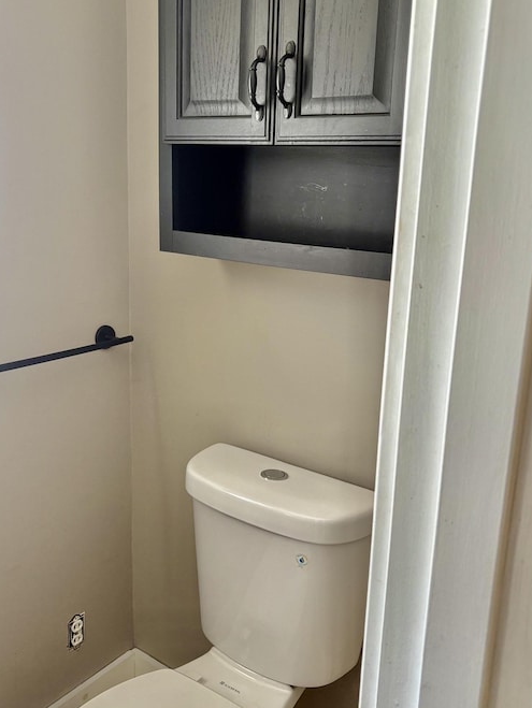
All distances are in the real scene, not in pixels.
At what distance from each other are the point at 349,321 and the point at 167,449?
633 millimetres

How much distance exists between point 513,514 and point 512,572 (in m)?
0.04

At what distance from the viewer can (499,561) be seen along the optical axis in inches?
16.4

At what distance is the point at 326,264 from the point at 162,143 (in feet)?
1.40

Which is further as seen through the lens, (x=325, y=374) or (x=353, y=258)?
(x=325, y=374)

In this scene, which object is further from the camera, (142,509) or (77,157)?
(142,509)

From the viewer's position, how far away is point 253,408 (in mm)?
1539

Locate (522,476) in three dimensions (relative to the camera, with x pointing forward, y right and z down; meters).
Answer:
(0.40, 0.15, 0.07)

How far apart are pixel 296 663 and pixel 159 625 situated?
0.61m

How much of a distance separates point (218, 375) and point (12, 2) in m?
0.87

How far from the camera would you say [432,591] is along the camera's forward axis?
449 millimetres

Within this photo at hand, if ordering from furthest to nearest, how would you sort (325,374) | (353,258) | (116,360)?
(116,360) → (325,374) → (353,258)

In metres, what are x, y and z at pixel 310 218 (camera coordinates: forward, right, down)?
(1.40, 0.09, -0.28)

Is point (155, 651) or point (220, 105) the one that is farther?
point (155, 651)

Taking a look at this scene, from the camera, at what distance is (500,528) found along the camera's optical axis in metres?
0.41

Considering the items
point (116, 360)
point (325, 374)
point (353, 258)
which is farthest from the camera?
point (116, 360)

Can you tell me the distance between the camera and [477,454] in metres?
0.41

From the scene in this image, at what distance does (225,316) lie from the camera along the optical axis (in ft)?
5.04

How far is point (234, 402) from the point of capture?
5.14 ft

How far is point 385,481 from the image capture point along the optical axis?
1.55 feet

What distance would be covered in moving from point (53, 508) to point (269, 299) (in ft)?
2.38

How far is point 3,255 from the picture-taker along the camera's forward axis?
4.64 ft

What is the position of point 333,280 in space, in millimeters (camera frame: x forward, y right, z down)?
(1358, 135, -146)
